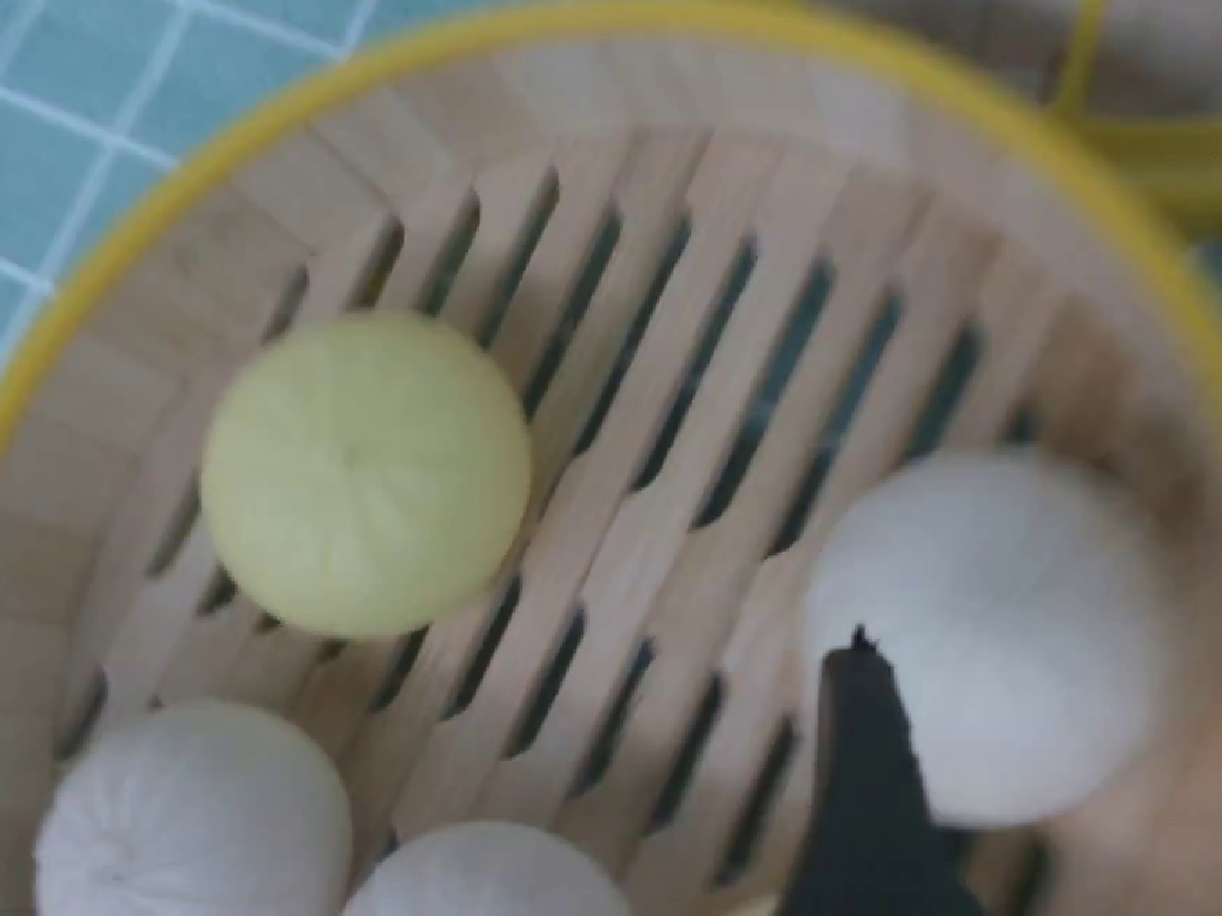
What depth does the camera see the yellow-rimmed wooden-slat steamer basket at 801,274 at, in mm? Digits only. 219
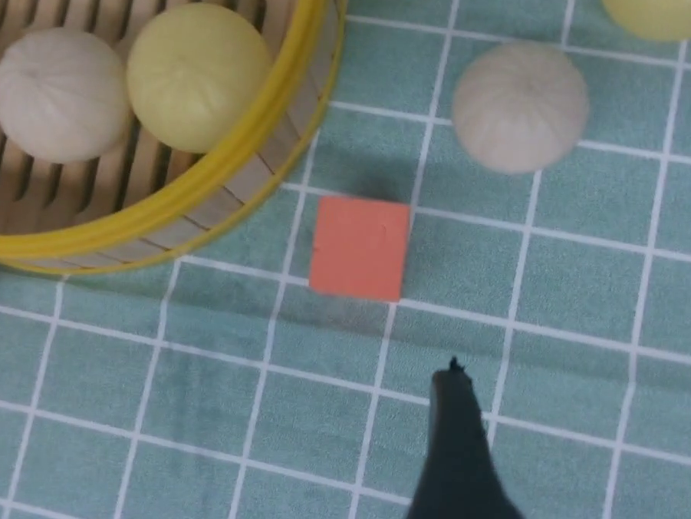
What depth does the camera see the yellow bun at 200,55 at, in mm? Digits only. 245
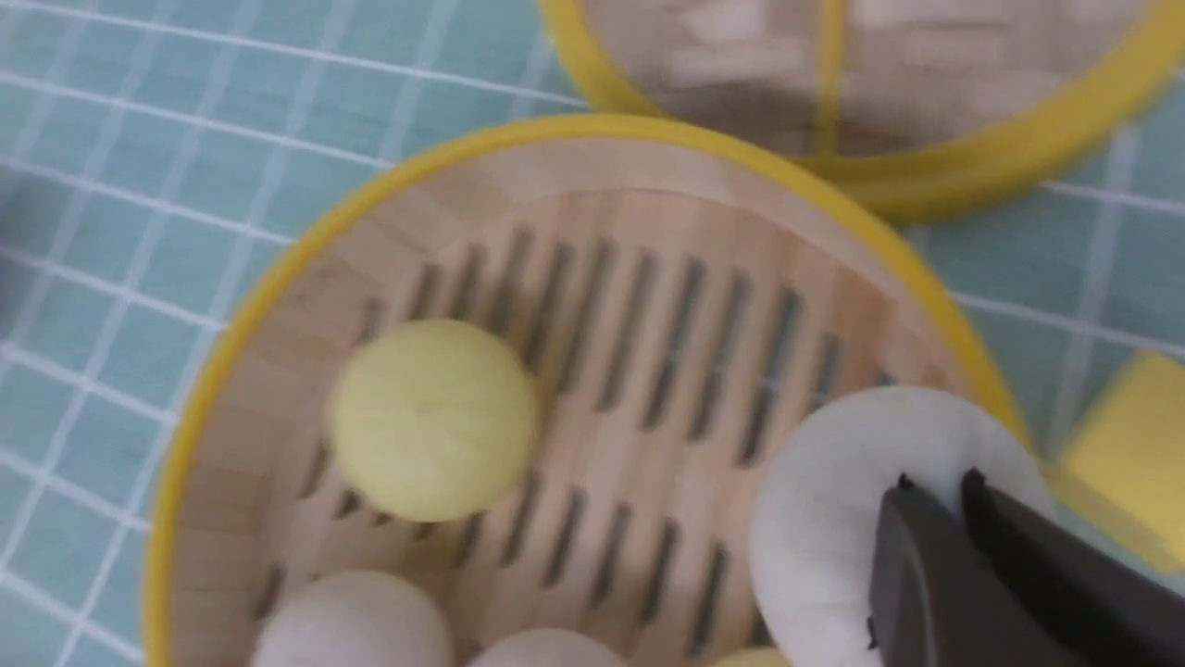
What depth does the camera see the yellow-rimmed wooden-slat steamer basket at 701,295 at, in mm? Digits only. 235
